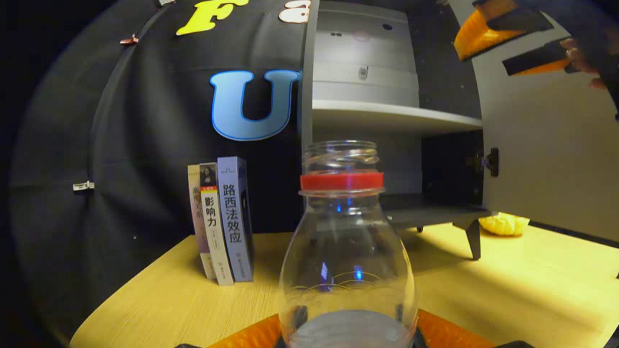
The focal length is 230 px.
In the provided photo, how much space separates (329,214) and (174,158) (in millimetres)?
803

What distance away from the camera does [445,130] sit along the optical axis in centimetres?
45.3

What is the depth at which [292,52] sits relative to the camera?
0.787m

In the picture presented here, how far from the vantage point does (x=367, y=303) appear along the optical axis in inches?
2.77

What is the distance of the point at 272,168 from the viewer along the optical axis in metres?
0.773

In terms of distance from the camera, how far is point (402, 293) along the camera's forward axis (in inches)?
2.91

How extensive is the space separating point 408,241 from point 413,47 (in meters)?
0.740

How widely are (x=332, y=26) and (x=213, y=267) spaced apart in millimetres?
842

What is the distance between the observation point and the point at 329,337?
70mm

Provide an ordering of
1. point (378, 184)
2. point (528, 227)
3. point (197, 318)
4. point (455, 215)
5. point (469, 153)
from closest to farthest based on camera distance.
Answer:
point (378, 184)
point (197, 318)
point (455, 215)
point (469, 153)
point (528, 227)

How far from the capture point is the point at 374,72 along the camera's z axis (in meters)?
0.630

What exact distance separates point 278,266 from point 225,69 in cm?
77.7

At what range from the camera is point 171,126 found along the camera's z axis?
2.335 ft

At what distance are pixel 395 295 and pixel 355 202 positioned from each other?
4.5 cm

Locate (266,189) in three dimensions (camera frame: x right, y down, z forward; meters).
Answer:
(-0.146, 0.056, 0.771)

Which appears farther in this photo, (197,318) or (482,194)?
(482,194)

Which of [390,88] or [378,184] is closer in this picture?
[378,184]

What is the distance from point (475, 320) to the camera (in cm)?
19.6

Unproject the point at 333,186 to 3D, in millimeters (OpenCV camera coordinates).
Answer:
(9, 5, 82)

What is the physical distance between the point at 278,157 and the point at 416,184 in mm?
453

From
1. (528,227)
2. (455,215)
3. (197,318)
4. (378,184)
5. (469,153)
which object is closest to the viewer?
(378,184)

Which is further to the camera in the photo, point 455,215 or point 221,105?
point 221,105

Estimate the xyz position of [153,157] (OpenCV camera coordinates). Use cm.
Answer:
(-57.4, -8.7, 69.8)
